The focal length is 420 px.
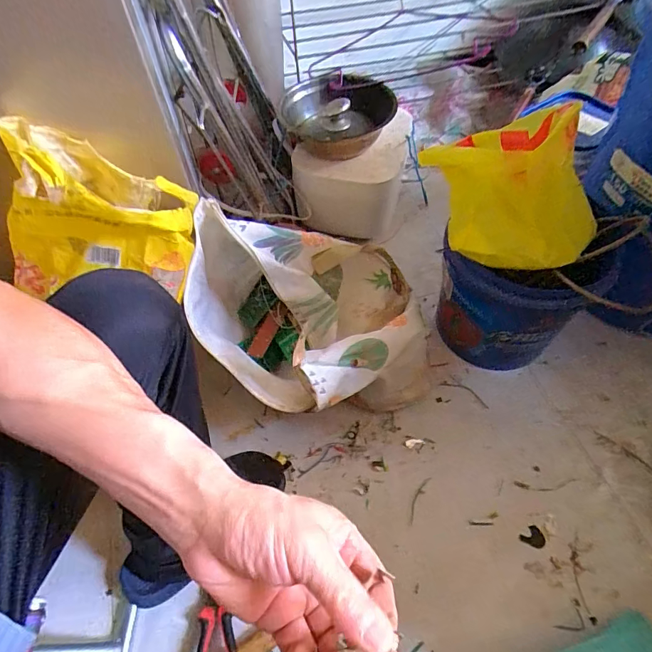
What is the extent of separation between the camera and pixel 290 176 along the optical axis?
37.33 inches

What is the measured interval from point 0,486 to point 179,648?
40.3 centimetres

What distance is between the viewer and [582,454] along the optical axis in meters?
0.714

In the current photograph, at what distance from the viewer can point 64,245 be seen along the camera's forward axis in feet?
1.730

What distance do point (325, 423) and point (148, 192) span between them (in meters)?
0.477

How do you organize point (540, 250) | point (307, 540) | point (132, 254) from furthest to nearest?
point (540, 250) > point (132, 254) > point (307, 540)

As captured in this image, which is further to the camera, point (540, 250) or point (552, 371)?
point (552, 371)

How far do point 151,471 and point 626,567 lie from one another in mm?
713

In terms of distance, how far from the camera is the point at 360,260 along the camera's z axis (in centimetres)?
73.0

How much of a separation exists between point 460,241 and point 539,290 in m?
0.137

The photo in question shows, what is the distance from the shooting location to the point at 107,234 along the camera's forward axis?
0.504 metres

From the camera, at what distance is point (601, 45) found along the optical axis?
1.016 meters

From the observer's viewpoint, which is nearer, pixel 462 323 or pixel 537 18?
pixel 462 323

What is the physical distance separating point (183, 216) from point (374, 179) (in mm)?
453

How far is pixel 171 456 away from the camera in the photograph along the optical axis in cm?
26.7

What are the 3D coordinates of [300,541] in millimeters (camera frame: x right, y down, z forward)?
(-14, 119, 234)

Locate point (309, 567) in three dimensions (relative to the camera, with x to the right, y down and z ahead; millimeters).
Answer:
(-9, 130, 227)

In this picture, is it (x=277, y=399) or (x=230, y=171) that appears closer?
(x=277, y=399)

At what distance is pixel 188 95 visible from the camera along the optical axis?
704mm

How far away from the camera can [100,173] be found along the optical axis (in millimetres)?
576

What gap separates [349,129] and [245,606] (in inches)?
35.42

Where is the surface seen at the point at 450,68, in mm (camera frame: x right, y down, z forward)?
(357, -735, 1205)

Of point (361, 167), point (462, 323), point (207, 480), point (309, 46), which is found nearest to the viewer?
point (207, 480)
